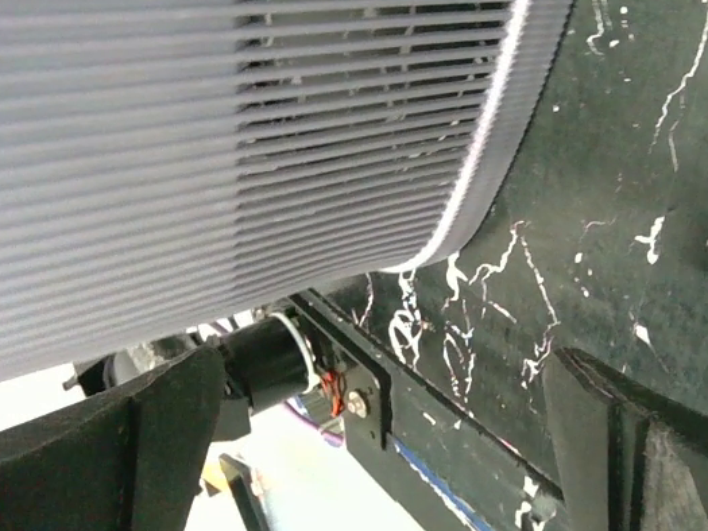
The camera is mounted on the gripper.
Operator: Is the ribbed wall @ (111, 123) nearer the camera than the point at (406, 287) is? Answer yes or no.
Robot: Yes
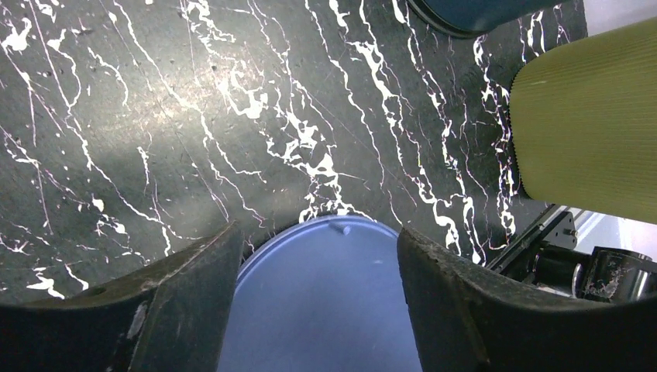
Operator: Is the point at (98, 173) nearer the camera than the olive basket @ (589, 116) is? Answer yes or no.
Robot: Yes
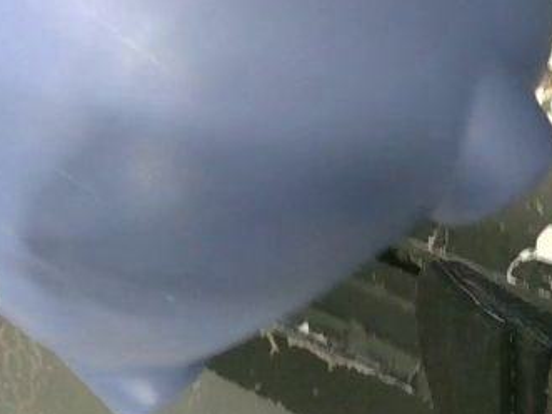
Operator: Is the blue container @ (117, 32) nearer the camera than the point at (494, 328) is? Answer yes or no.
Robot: No
